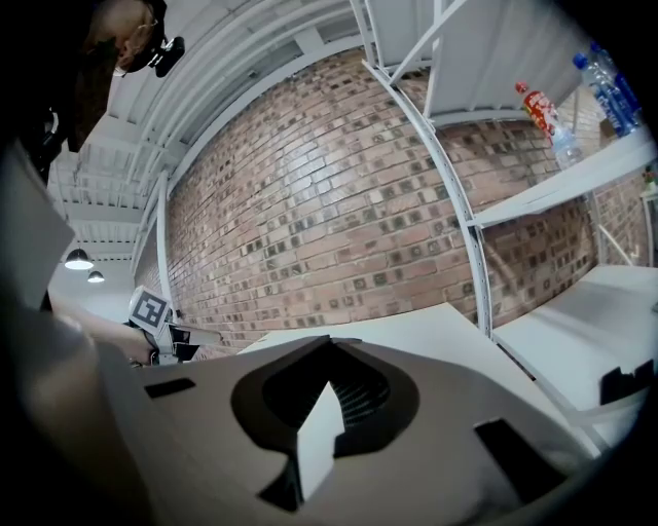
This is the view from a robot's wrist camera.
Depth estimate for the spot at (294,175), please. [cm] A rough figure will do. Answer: 68 centimetres
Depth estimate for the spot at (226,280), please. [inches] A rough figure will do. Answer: 34 inches
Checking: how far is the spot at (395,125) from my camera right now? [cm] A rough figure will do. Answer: 51 centimetres
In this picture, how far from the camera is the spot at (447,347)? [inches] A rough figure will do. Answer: 11 inches
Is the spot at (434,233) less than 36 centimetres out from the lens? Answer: no
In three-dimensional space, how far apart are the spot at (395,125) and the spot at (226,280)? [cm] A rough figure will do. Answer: 122 centimetres
